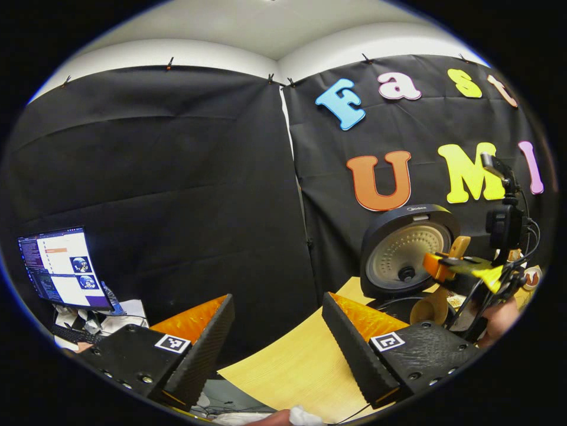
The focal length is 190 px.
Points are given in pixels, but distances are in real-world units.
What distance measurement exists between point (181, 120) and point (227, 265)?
762 mm

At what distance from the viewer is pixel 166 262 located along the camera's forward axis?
614mm

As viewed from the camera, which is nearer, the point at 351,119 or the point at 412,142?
the point at 412,142

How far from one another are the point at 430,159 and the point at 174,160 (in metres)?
1.10

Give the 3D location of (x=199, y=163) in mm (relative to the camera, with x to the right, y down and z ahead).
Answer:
(-357, -241, 719)

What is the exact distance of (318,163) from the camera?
3.159 ft

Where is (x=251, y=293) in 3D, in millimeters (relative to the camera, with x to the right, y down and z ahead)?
(-151, 432, 808)

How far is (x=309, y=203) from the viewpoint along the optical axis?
1012mm

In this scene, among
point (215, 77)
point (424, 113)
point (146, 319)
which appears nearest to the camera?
point (146, 319)

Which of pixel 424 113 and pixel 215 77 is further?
pixel 215 77

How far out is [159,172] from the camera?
2.024ft

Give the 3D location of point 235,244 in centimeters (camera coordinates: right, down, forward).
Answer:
(-20.7, 15.4, 79.3)

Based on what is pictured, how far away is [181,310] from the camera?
61.1cm

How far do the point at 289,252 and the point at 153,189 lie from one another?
2.363 ft

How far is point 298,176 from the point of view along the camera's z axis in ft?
3.37

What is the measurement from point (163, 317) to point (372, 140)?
4.316 ft

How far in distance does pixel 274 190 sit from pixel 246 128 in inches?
15.51

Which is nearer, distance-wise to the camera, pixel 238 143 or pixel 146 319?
pixel 146 319

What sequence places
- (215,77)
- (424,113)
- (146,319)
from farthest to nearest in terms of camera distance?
1. (215,77)
2. (424,113)
3. (146,319)

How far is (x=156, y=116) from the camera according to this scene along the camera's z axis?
1.933 feet

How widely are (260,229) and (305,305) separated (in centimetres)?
59.6

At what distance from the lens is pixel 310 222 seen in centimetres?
102.2

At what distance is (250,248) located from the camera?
831mm
